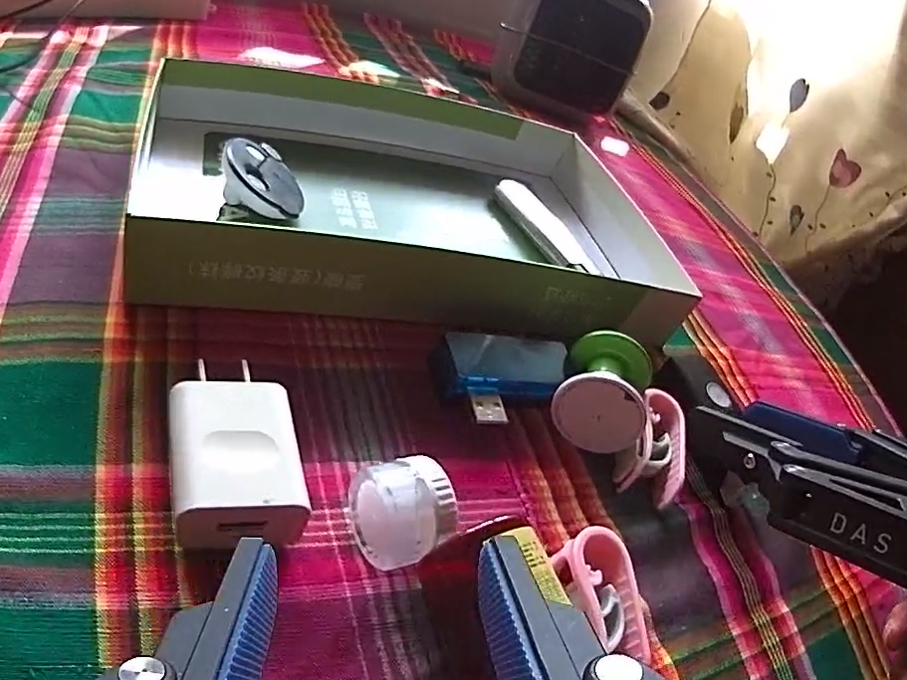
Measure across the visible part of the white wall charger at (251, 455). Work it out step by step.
Actual span: about 3.2 cm
Edges: (170, 462), (300, 451)
Span in pixels = sqrt((300 - 170)^2 + (462 - 451)^2) = 130 px
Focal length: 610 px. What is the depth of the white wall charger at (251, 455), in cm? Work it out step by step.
Distance = focal length * actual span / span in pixels = 610 * 3.2 / 130 = 15.0 cm
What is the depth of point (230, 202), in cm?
22.6
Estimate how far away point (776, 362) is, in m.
0.308
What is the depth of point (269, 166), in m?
0.241
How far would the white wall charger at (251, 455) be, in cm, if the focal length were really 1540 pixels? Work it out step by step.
Distance = focal length * actual span / span in pixels = 1540 * 3.2 / 130 = 37.9 cm
